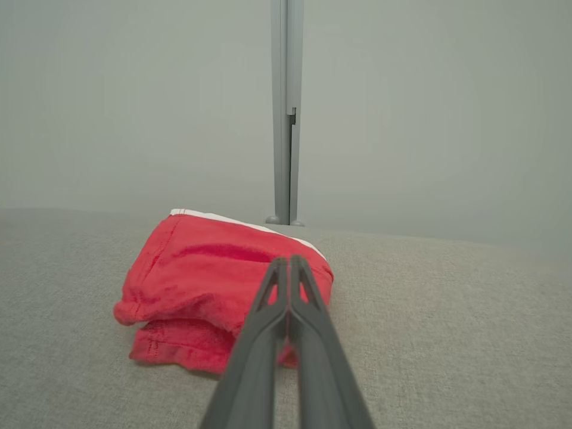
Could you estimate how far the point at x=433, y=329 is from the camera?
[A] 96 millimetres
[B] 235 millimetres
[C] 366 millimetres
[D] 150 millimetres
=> B
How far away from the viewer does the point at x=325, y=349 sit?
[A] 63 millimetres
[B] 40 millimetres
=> A
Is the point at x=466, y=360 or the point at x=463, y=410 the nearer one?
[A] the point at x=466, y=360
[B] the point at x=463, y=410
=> B
